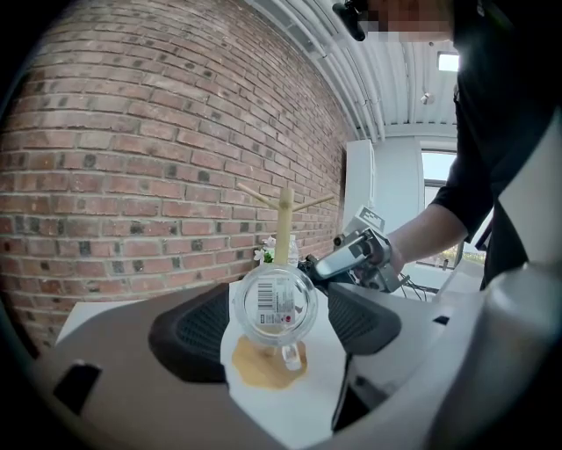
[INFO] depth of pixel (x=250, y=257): 23.2 inches
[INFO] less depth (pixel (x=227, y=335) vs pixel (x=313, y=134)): pixel (x=227, y=335)
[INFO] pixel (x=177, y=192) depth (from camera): 13.6 inches
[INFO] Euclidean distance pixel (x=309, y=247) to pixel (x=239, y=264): 23.5 inches
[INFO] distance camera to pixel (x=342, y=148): 53.5 inches
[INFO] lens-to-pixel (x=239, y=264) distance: 21.5 inches
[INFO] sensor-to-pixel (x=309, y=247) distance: 39.0 inches
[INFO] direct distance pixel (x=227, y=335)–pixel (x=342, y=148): 71.0 inches
